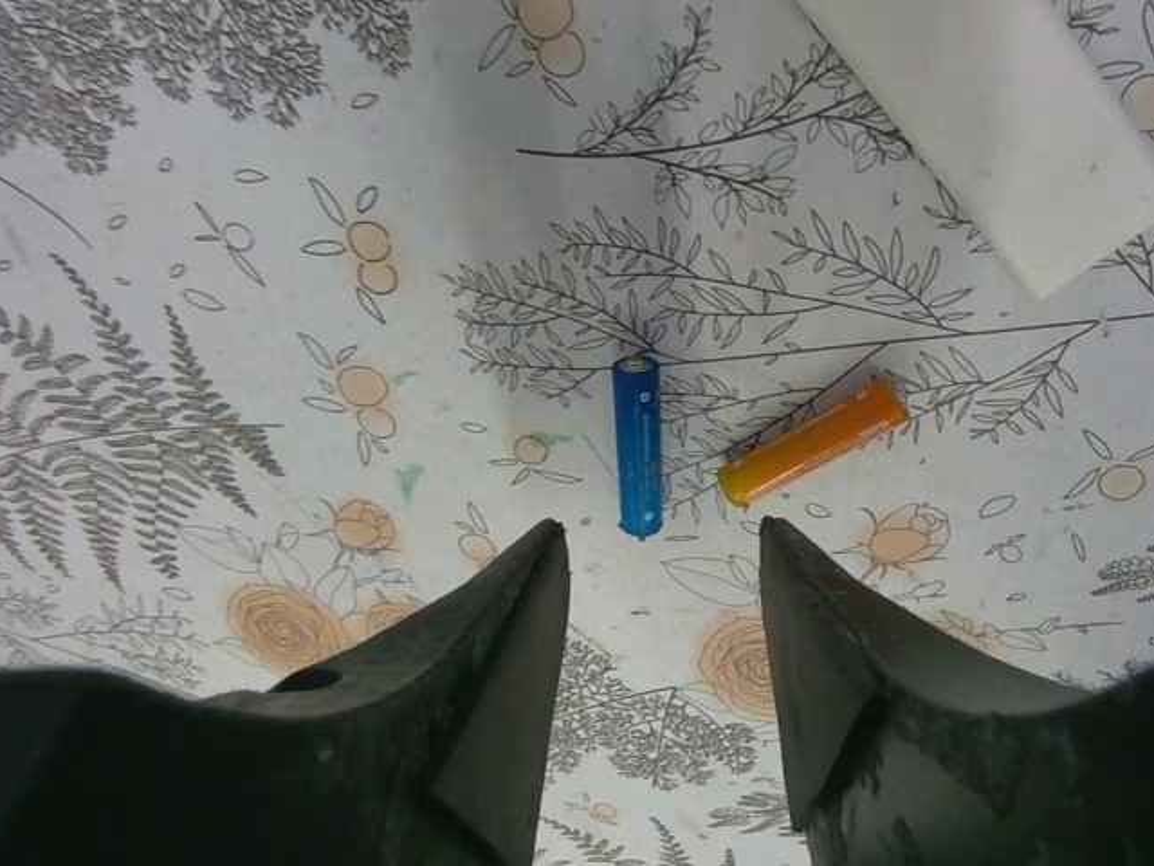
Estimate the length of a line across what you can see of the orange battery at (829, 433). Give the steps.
Physical size ≈ 4.3 cm
Edges: (722, 490), (897, 397)
Apparent size = √((897 - 722)² + (490 - 397)²) = 198 px
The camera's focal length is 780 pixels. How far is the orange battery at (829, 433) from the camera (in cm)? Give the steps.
Distance = focal length · physical size / apparent size = 780 · 4.3 / 198 = 16.9 cm
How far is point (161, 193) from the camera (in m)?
0.169
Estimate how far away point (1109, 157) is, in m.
0.131
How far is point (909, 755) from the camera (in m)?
0.061
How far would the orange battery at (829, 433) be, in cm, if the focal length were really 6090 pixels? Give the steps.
Distance = focal length · physical size / apparent size = 6090 · 4.3 / 198 = 132.3 cm
